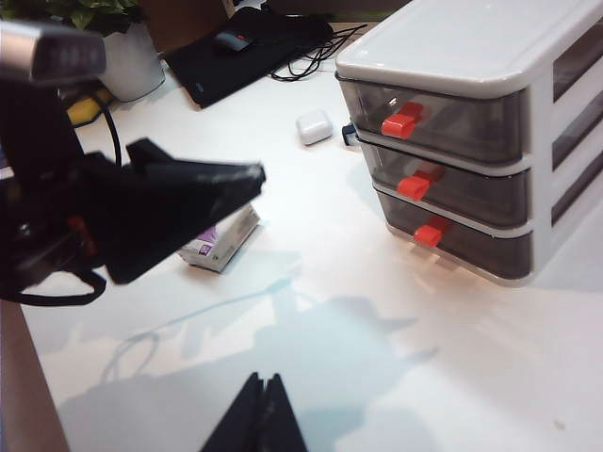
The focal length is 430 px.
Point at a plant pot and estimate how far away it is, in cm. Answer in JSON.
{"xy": [133, 74], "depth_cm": 90.5}
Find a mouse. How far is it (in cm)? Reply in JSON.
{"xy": [229, 40], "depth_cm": 85.9}
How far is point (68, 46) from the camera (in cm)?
20.2
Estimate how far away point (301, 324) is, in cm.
34.4
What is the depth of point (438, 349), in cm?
28.9
